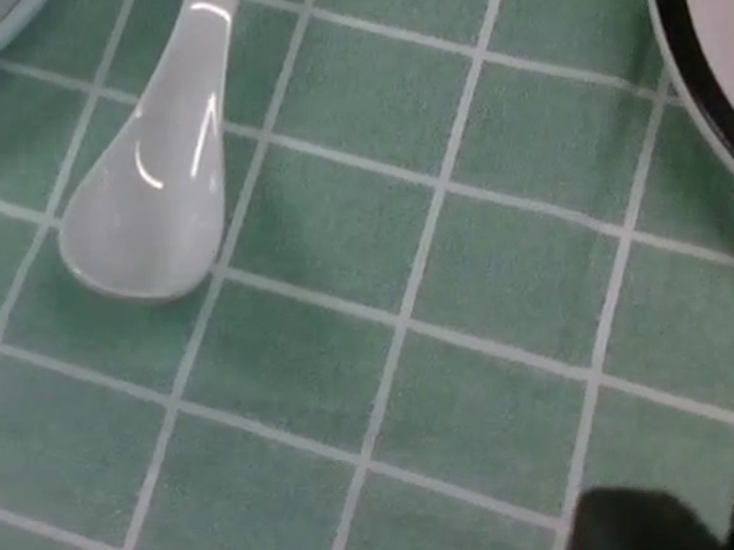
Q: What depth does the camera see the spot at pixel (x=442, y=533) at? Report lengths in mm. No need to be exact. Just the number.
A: 360
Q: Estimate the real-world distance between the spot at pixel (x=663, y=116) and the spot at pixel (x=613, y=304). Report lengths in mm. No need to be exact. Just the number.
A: 54
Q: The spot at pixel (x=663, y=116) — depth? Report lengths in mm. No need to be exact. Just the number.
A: 398
